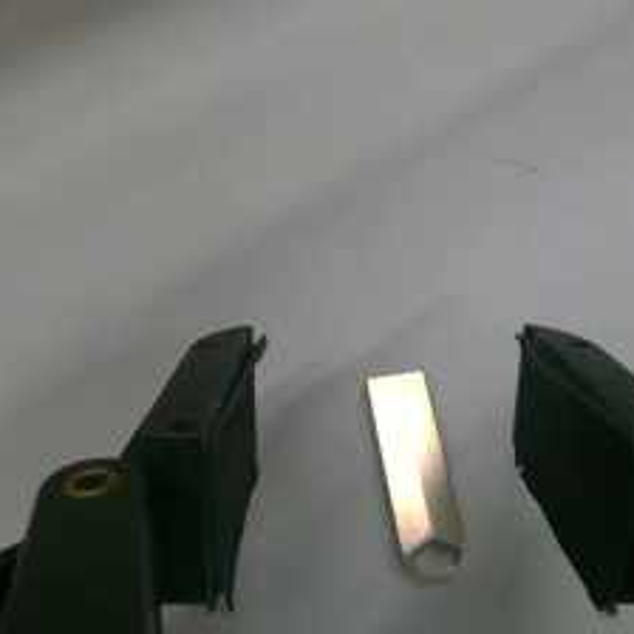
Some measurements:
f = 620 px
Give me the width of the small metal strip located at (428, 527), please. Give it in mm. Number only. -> 11
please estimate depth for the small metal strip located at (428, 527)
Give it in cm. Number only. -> 11.2
